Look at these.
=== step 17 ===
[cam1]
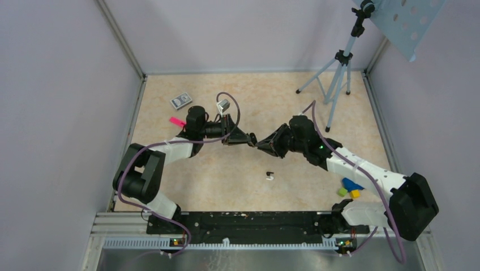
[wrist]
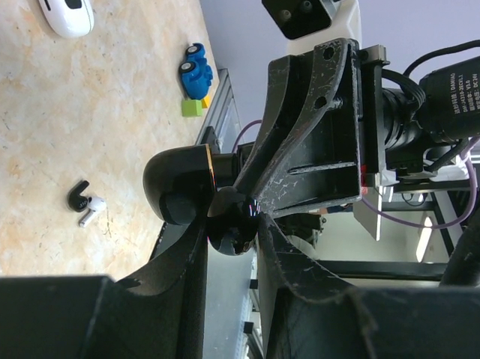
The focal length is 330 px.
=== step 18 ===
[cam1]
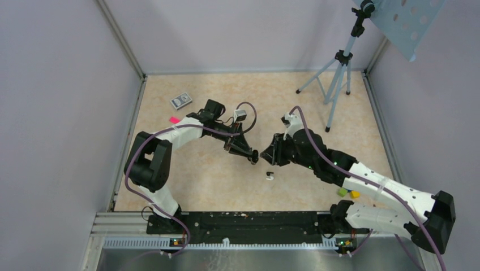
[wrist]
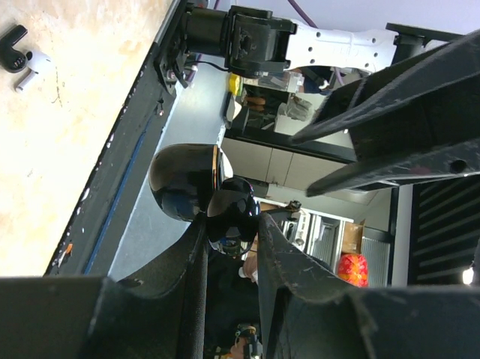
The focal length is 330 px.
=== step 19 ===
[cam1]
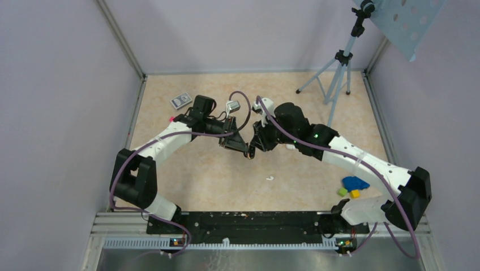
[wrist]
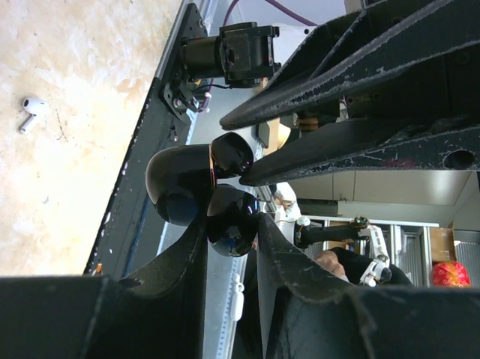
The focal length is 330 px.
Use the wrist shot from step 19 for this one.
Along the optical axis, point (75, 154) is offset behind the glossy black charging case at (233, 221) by 19 cm.
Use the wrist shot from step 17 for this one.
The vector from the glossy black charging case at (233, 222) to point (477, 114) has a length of 20 cm.
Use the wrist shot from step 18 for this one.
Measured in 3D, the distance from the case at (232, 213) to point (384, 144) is 14 cm.
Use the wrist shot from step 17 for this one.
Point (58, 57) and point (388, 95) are 27 cm apart.
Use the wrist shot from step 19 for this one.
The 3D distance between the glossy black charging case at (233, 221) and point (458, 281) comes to 376 cm.
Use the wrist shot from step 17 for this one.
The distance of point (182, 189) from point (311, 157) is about 10 cm.
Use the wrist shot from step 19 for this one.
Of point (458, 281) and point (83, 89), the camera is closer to point (83, 89).
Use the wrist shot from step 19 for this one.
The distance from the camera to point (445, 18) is 10 cm.
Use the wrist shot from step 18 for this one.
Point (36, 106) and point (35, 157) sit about 4 cm from each other.
